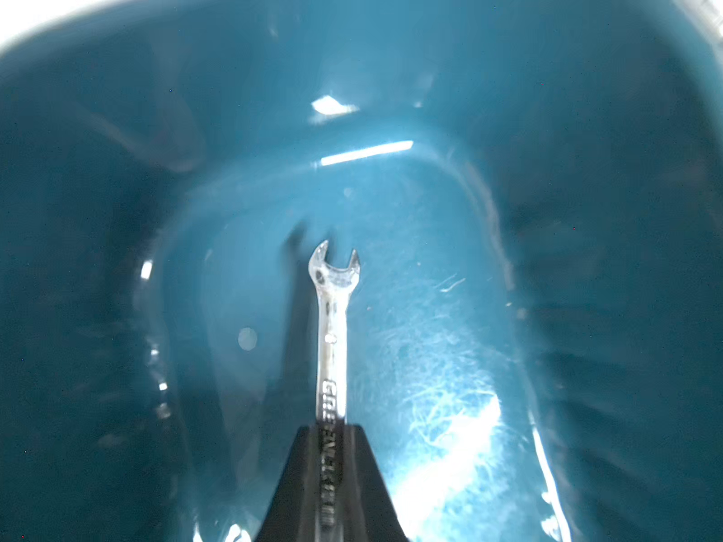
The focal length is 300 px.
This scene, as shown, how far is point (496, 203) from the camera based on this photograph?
0.117 m

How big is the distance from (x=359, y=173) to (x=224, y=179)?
0.051 metres

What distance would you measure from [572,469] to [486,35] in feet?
0.453

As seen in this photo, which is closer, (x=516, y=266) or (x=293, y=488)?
(x=293, y=488)

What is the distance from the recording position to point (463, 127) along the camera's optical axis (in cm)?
11.1

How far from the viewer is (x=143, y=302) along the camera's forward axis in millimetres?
110

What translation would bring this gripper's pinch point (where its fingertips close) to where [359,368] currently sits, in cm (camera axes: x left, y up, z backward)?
(-0.8, 1.4, -2.1)

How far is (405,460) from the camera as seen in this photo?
11.7 centimetres

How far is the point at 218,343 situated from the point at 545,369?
12.4 cm

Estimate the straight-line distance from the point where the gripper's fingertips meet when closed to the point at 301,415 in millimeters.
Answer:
24

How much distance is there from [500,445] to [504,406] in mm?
14

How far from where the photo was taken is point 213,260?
0.112 metres

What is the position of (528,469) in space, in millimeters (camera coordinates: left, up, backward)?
(-62, -70, -122)

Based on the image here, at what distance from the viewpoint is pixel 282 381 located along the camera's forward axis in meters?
0.114

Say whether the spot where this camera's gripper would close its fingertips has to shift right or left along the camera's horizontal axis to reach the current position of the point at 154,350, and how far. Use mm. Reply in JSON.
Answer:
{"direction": "left", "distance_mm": 71}

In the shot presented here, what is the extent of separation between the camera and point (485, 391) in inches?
4.74

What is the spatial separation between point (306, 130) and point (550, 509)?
6.30 inches

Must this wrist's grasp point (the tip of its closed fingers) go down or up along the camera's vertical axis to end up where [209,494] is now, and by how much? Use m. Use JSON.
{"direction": "down", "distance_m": 0.031}

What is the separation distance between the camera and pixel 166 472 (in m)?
0.110

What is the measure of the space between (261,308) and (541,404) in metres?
0.111

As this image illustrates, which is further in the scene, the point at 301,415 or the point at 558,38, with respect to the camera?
the point at 301,415

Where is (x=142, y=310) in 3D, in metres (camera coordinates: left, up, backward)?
(0.085, -0.014, -0.110)

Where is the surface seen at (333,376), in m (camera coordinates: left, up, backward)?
(0.009, -0.031, -0.096)

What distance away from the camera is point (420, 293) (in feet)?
0.385
